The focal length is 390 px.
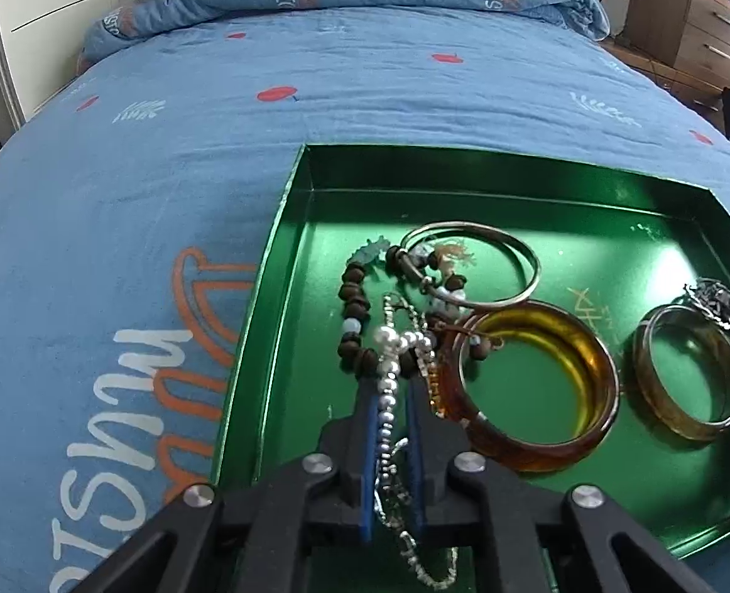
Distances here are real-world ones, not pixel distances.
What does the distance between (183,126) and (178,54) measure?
0.420 metres

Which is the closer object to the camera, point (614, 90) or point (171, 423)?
point (171, 423)

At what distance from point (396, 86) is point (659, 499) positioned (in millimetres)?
414

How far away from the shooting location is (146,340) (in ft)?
0.548

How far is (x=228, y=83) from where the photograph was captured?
0.401 metres

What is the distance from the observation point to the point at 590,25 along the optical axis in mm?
806

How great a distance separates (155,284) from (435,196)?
0.171 metres

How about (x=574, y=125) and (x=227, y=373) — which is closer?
(x=227, y=373)

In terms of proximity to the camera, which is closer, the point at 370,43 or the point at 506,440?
the point at 506,440

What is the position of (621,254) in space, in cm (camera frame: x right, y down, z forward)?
(15.6, -2.5, 19.8)

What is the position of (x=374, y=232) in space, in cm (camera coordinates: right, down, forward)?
(0.5, -3.5, 20.9)

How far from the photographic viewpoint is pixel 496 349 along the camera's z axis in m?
0.152

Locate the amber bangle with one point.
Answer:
[530,379]

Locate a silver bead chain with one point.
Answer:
(392, 365)

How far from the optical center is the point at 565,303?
6.94 inches

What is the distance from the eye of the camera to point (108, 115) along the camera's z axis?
38.5 centimetres

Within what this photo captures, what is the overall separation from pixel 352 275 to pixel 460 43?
557 mm

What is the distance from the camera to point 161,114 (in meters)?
0.354

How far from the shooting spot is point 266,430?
0.451 feet
